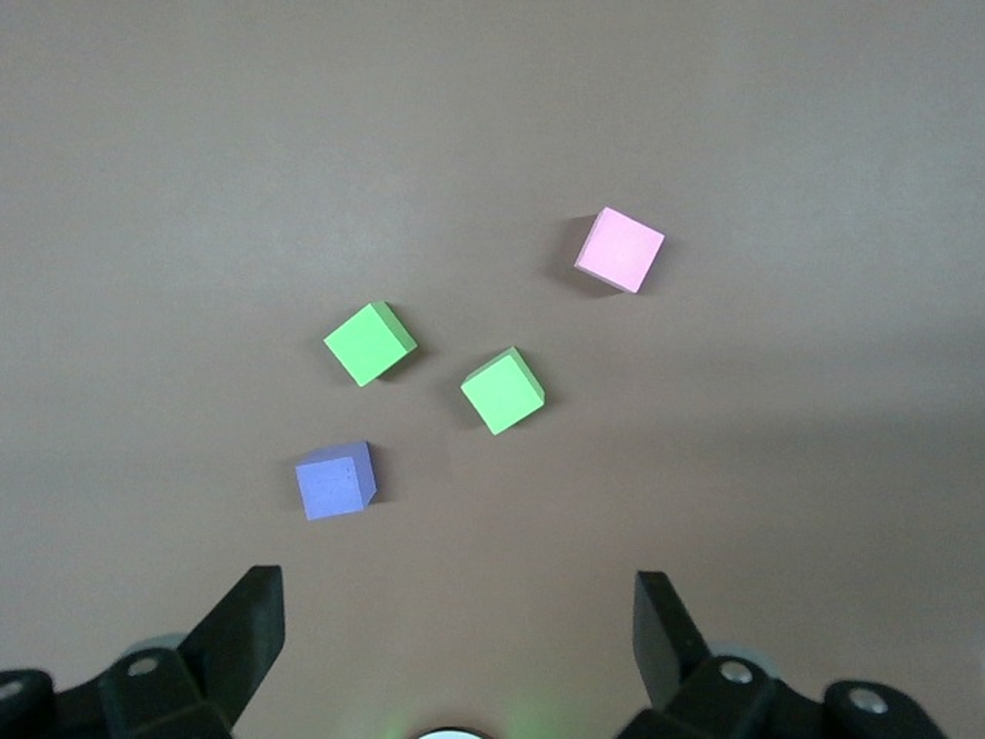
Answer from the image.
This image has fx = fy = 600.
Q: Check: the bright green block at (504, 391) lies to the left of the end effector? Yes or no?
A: No
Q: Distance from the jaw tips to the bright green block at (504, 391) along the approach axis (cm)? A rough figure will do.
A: Around 42 cm
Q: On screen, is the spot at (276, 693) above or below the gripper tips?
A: Below
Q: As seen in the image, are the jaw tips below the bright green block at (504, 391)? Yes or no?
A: Yes
